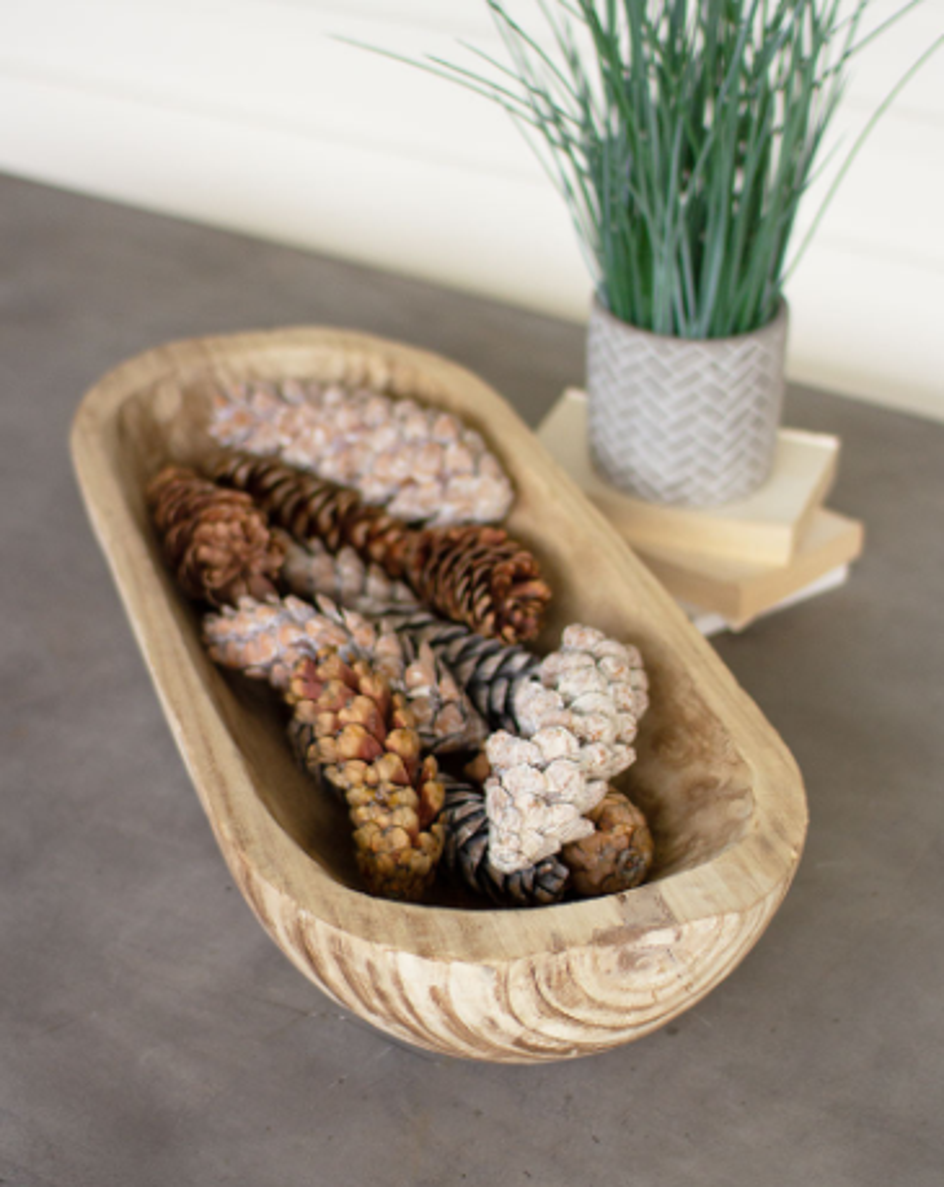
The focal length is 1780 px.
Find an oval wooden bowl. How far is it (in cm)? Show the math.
Location: (306, 836)
Opposite edges: (109, 376), (694, 1002)
Size in the image = sqrt((694 - 109)^2 + (1002 - 376)^2) = 857 px
Real size: about 30.6 cm
Distance from the camera = focal length * real size / size in the image = 1780 * 30.6 / 857 = 63.6 cm
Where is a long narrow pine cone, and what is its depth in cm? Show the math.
Location: (402, 549)
Opposite edges: (215, 464), (541, 609)
Size in the image = sqrt((541 - 215)^2 + (609 - 464)^2) = 357 px
Real size: about 15.3 cm
Distance from the camera = focal length * real size / size in the image = 1780 * 15.3 / 357 = 76.3 cm
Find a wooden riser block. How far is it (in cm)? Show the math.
Location: (712, 526)
Opposite edges: (544, 446), (815, 513)
Size in the image = sqrt((815 - 544)^2 + (513 - 446)^2) = 279 px
Real size: about 13.0 cm
Distance from the camera = focal length * real size / size in the image = 1780 * 13.0 / 279 = 82.9 cm
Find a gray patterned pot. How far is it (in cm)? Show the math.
Location: (684, 409)
Opposite edges: (590, 396), (779, 422)
Size in the image = sqrt((779 - 590)^2 + (422 - 396)^2) = 191 px
Real size: about 8.6 cm
Distance from the camera = focal length * real size / size in the image = 1780 * 8.6 / 191 = 80.1 cm
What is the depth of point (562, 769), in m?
0.64
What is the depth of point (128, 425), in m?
0.82
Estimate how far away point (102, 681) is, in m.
0.82
